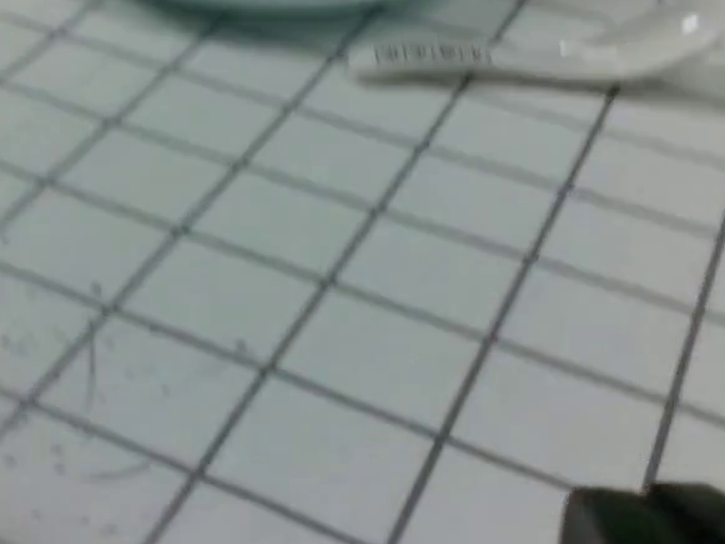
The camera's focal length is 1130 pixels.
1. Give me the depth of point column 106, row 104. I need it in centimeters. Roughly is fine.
37 centimeters
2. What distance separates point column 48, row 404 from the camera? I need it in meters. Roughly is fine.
0.27 meters
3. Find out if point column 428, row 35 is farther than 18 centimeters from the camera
Yes
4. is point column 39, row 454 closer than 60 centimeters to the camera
Yes
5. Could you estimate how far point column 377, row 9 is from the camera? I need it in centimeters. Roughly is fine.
43 centimeters
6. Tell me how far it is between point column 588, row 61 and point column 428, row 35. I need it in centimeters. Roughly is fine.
6 centimeters
